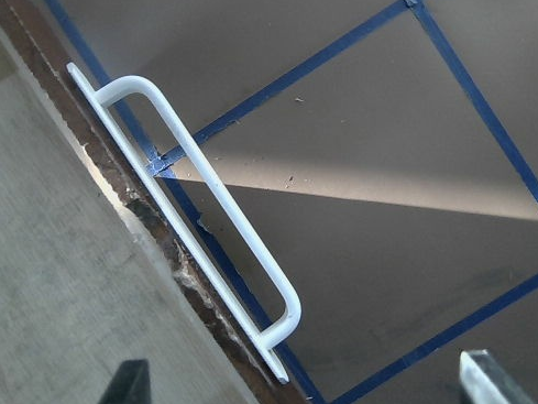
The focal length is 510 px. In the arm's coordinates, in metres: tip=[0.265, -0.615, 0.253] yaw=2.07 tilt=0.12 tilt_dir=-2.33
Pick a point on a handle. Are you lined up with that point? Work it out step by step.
Handle: at (223, 197)
Where the gripper would land: (296, 290)
Offset right in the picture ≈ -0.037 m
Offset up in the picture ≈ 0.051 m
Picture right, in the arm's axes = (cos(yaw), sin(yaw)) = (cos(2.07), sin(2.07)) = (-0.479, 0.878)
Picture up, in the arm's axes = (-sin(yaw), cos(yaw)) = (-0.878, -0.479)
Move = offset right × picture right + offset up × picture up = -0.037 × (-0.479, 0.878) + 0.051 × (-0.878, -0.479) = (-0.027, -0.057) m
Goal = tip + move = (0.265, -0.615) + (-0.027, -0.057) = (0.238, -0.672) m
Distance to move = √((-0.027)² + (-0.057)²) = 0.063 m
Lined up (within 0.02 m)? 0.063 ≥ 0.02, so no
